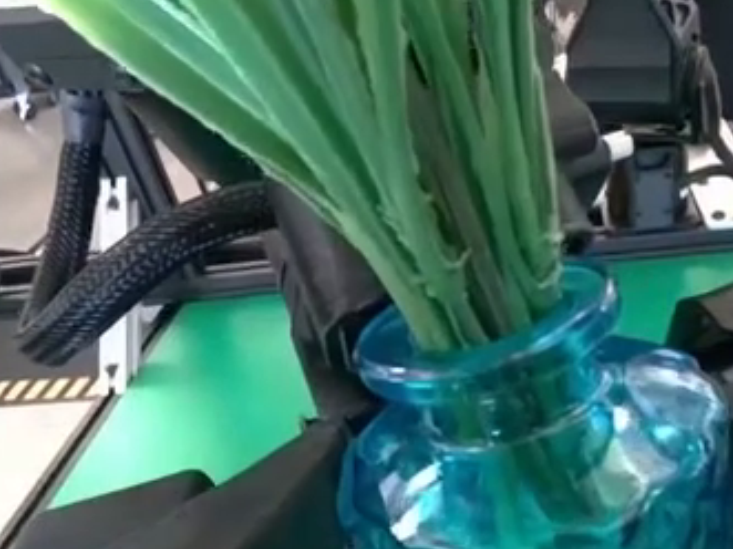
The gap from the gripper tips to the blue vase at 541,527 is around 24 millimeters.
